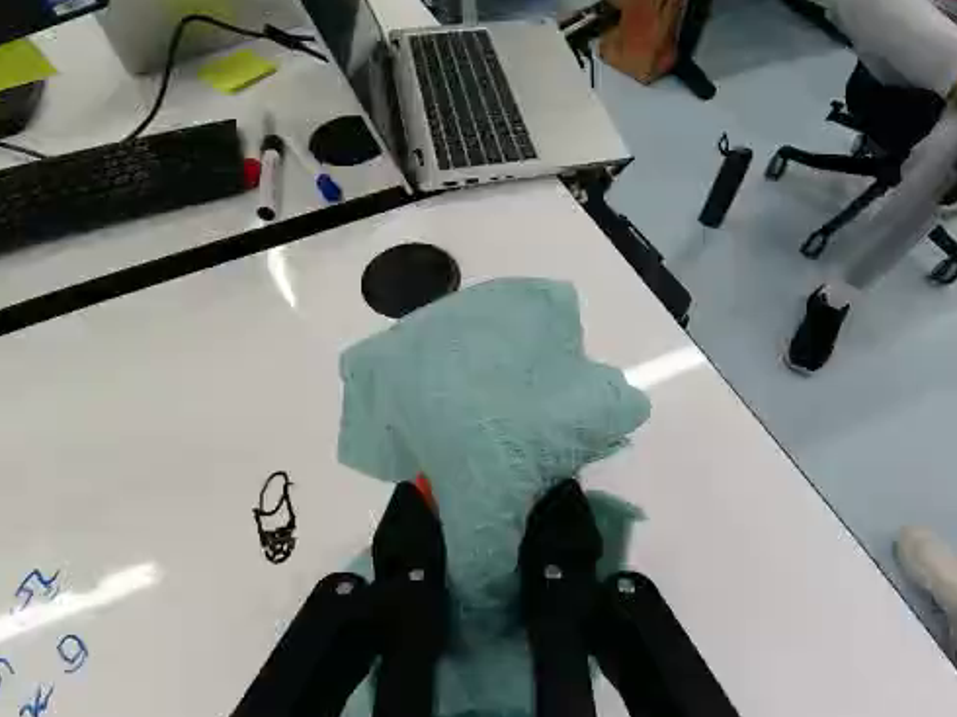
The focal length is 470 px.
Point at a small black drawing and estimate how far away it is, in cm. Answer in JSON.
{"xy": [278, 516], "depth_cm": 32.1}
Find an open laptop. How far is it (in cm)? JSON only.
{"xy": [475, 94], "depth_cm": 53.4}
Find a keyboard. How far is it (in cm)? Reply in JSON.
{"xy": [53, 206], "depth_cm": 42.8}
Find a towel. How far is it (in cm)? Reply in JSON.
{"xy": [475, 391], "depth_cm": 13.7}
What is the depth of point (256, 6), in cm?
59.9
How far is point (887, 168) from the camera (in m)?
1.401
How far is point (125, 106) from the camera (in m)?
0.561
